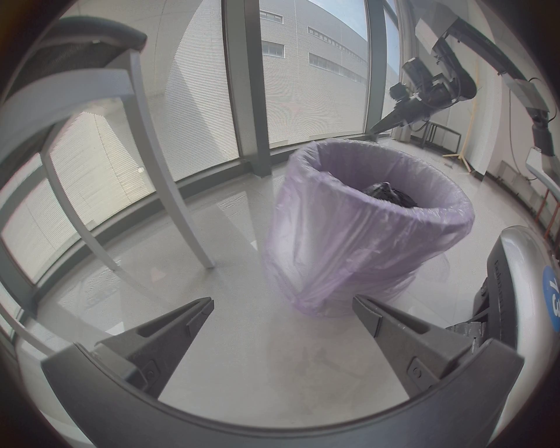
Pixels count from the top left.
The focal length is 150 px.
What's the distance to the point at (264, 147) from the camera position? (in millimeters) about 594 millimeters
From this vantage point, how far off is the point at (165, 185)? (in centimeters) about 18.2 centimeters
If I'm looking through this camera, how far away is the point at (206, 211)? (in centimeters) about 49.5 centimeters
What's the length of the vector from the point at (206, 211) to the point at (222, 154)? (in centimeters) about 31.5 centimeters
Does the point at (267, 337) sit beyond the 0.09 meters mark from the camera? yep
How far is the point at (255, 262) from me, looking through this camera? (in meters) about 0.337 meters
